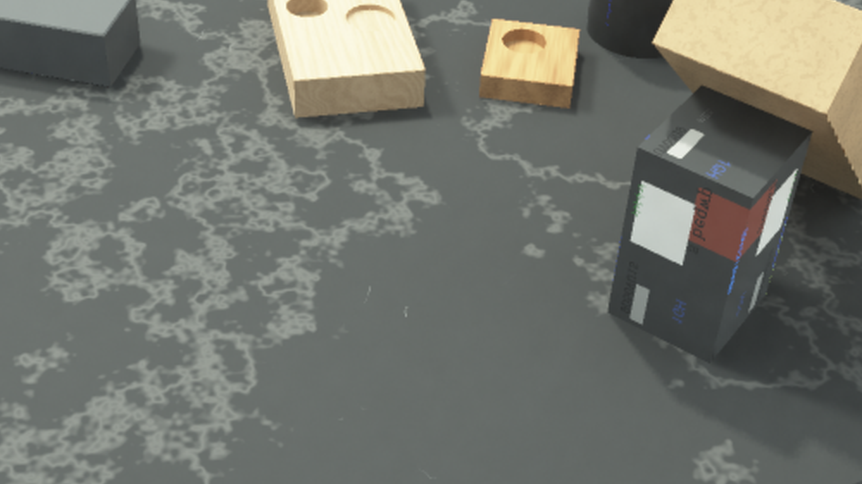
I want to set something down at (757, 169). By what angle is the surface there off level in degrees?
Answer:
0
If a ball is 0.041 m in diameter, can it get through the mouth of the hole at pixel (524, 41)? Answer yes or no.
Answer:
No.
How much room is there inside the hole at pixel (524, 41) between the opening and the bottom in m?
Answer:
0.009
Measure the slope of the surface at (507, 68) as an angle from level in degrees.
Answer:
1
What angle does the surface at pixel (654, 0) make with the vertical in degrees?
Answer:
0
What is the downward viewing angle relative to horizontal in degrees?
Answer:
41
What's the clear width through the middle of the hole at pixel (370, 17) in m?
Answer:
0.032
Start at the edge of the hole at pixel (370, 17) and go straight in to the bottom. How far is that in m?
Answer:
0.004
